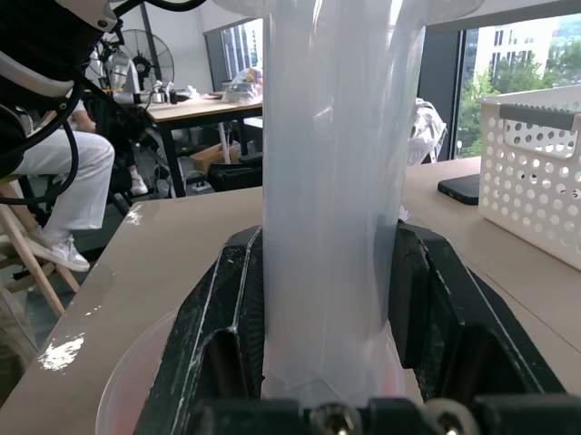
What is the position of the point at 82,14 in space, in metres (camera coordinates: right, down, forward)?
(-0.114, -0.115, 0.200)

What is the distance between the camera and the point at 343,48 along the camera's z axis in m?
0.066

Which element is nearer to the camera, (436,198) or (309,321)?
(309,321)

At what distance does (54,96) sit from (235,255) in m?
0.211

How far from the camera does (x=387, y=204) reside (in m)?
0.077

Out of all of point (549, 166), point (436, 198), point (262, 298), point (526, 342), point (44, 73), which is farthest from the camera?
point (436, 198)

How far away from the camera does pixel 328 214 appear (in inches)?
2.92

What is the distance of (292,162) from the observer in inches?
2.90

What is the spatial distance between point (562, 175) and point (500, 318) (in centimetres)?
32.2

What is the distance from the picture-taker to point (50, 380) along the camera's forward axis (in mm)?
251

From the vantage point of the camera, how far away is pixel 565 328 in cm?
25.2

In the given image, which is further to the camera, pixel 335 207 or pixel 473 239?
pixel 473 239

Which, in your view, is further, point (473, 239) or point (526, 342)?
point (473, 239)

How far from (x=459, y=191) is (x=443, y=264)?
17.74 inches

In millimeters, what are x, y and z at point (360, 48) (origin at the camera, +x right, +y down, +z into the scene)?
(14, -32, 66)

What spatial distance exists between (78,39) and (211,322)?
0.718 ft

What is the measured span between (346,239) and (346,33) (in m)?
0.040

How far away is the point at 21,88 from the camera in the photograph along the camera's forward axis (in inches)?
8.03

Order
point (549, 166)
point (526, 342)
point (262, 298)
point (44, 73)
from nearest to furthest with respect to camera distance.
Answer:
point (526, 342), point (262, 298), point (44, 73), point (549, 166)

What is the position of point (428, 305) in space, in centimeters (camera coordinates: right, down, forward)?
(2.7, 1.7, 6.8)

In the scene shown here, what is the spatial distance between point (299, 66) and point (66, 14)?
0.195 metres

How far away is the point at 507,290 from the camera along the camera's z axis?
29.0 centimetres

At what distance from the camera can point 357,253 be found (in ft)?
0.252
